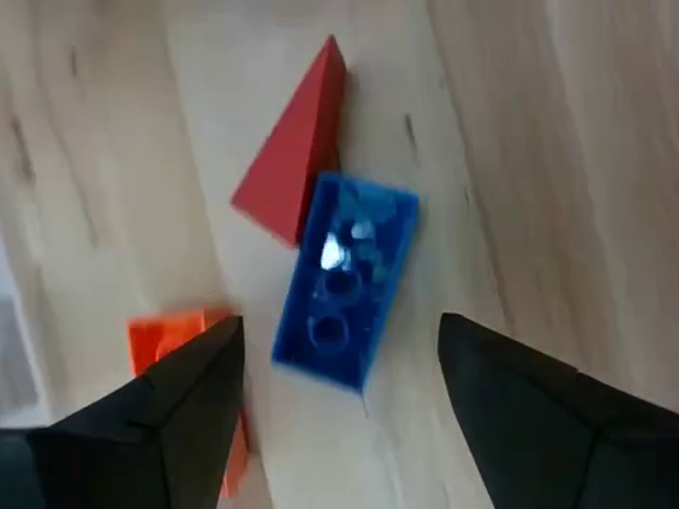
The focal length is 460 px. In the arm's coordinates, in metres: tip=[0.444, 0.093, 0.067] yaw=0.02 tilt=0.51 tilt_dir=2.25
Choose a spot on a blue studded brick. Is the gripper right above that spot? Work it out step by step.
Blue studded brick: pixel (345, 283)
Where the gripper would land: (367, 324)
Gap right in the picture ≈ -0.007 m
Gap up in the picture ≈ 0.013 m
Picture right, in the arm's axes = (cos(yaw), sin(yaw)) = (cos(0.02), sin(0.02)) = (1.000, 0.020)
Picture up, in the arm's axes = (-sin(yaw), cos(yaw)) = (-0.020, 1.000)
Move = gap right × picture right + gap up × picture up = -0.007 × (1.000, 0.020) + 0.013 × (-0.020, 1.000) = (-0.007, 0.013) m
Goal = tip + move = (0.444, 0.093) + (-0.007, 0.013) = (0.437, 0.106) m
Length of the move = √((-0.007)² + 0.013²) = 0.015 m
Lined up (within 0.02 m)? 0.015 < 0.02, so yes
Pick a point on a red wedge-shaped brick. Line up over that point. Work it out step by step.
Red wedge-shaped brick: pixel (297, 153)
Where the gripper would land: (367, 324)
Gap right in the picture ≈ -0.018 m
Gap up in the picture ≈ 0.052 m
Picture right, in the arm's axes = (cos(yaw), sin(yaw)) = (cos(0.02), sin(0.02)) = (1.000, 0.020)
Picture up, in the arm's axes = (-sin(yaw), cos(yaw)) = (-0.020, 1.000)
Move = gap right × picture right + gap up × picture up = -0.018 × (1.000, 0.020) + 0.052 × (-0.020, 1.000) = (-0.019, 0.052) m
Goal = tip + move = (0.444, 0.093) + (-0.019, 0.052) = (0.425, 0.145) m
Length of the move = √((-0.019)² + 0.052²) = 0.055 m
Lined up already (within 0.02 m)? 0.055 ≥ 0.02, so no
